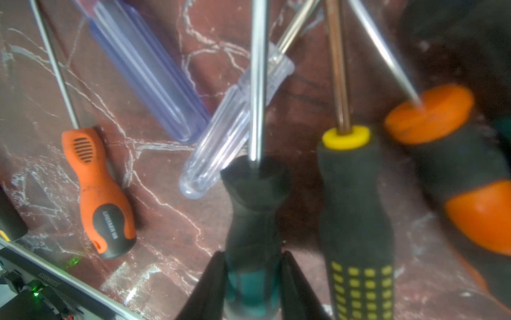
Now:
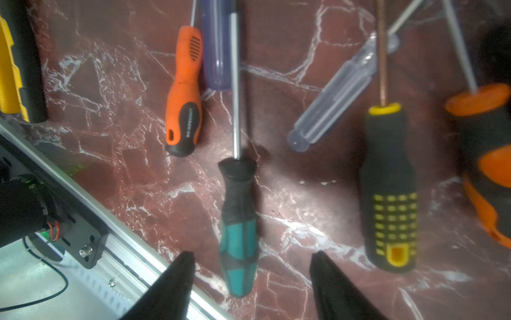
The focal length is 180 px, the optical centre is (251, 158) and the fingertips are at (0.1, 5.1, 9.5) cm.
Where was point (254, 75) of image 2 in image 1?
[156, 151]
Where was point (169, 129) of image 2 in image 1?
[92, 239]
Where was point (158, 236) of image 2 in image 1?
[153, 313]
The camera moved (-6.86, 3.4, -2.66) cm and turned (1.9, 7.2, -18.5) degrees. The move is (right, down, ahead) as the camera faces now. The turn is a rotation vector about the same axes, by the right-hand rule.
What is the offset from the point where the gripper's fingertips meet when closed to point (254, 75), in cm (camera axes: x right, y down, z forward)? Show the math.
Match in image 1: (156, 151)
Lens distortion: small
Without the rotation = (156, 151) rotated by (-1.9, -7.2, 18.5) degrees = (133, 121)
Parallax in x = 133 − 254 = -121 px
Pixels from centre = 133 − 251 = -118 px
Depth = (focal length × move right − pixels from centre × move ahead) / parallax = (180 × (-6.86) − (-118) × (-2.66)) / (-121) = (-1234.8 − 313.88) / (-121) = -1548.68 / (-121) = 12.8 cm
Right of the camera ≈ 0.2 cm
Down from the camera ≈ -5.4 cm
From the fingertips = (right, down, depth) − fingertips = (0.2, -5.4, 12.8) − (0.1, 5.1, 9.5) = (0.1, -10.5, 3.3) cm
Between the fingers? no
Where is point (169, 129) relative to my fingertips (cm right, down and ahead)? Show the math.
Match in image 1: (92, 239)
Lens distortion: small
Without the rotation = (92, 239) rotated by (-1.9, -7.2, 18.5) degrees = (22, 191)
Parallax in x = 22 − 169 = -147 px
Pixels from centre = 22 − 251 = -229 px
Depth = (focal length × move right − pixels from centre × move ahead) / parallax = (180 × (-6.86) − (-229) × (-2.66)) / (-147) = (-1234.8 − 609.14) / (-147) = -1843.94 / (-147) = 12.5 cm
Right of the camera ≈ -5.7 cm
Down from the camera ≈ -1.8 cm
From the fingertips = (right, down, depth) − fingertips = (-5.7, -1.8, 12.5) − (0.1, 5.1, 9.5) = (-5.8, -6.9, 3.0) cm
Between the fingers? no
